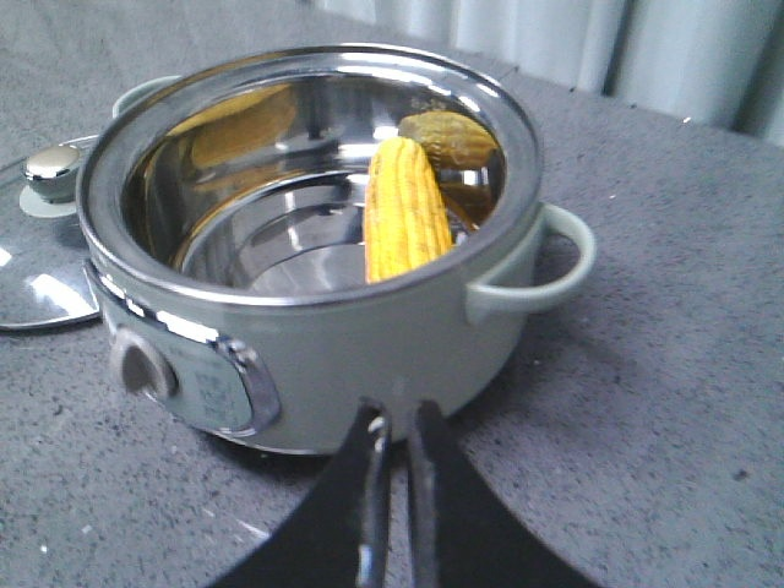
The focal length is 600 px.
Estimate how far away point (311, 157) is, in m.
0.42
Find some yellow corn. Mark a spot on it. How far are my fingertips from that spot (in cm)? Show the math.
Where the fingertips would meet: pixel (400, 443), depth ≈ 11.7 cm
Yellow corn: pixel (407, 226), depth ≈ 32.0 cm
Ahead = object depth - fingertip depth = 32.0 - 11.7 = 20.3 cm
Right of the fingertips ≈ 0.5 cm
Down from the fingertips ≈ -6.1 cm
Distance = √(ahead² + right² + down²) = √(20.3² + 0.5² + (-6.1)²) = 21.2 cm
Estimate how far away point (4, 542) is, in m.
0.31
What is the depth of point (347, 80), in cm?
39.6
